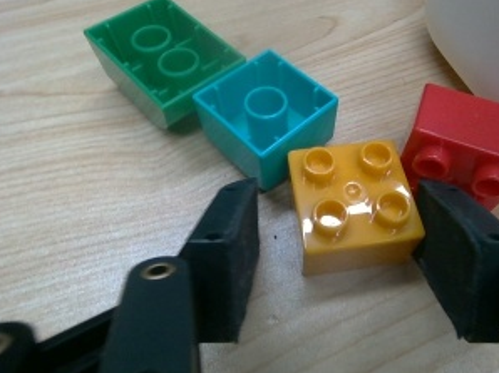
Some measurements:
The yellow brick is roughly 2.9 cm across.
